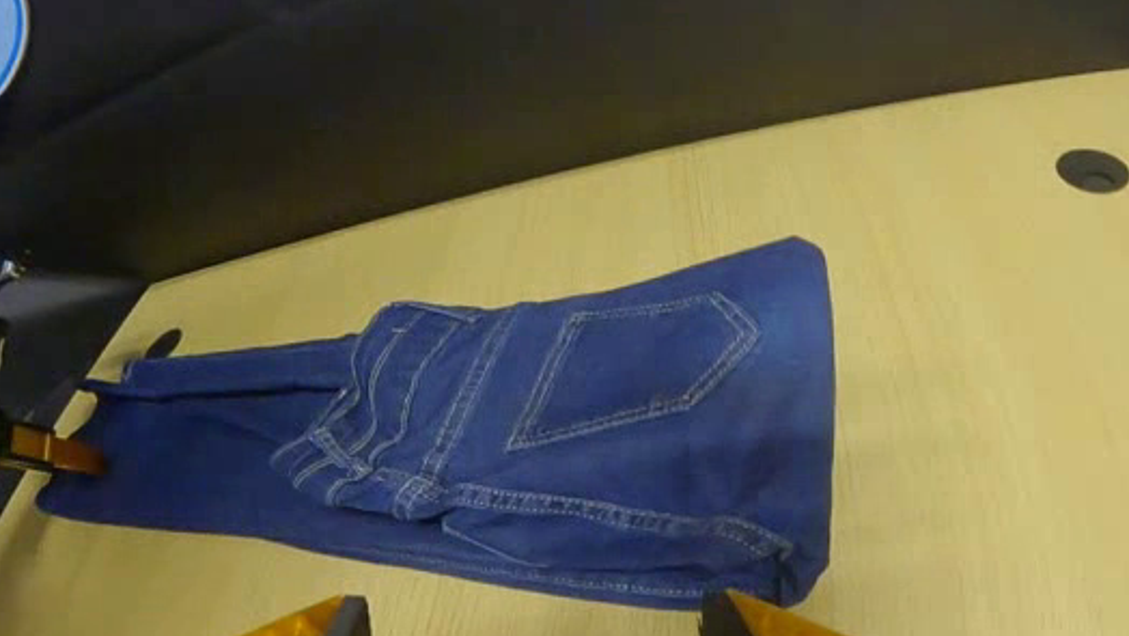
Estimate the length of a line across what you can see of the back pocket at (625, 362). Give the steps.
Real size ≈ 12.7 cm
Opposite edges: (536, 384), (756, 332)
Size in the image = √((756 - 536)² + (384 - 332)²) = 226 px
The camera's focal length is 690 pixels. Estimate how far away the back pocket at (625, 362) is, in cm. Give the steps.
Depth = focal length × real size / size in the image = 690 × 12.7 / 226 = 38.8 cm
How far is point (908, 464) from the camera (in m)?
0.275
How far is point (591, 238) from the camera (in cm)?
50.2
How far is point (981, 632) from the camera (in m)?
0.200
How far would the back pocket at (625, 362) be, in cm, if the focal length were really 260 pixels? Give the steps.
Depth = focal length × real size / size in the image = 260 × 12.7 / 226 = 14.6 cm
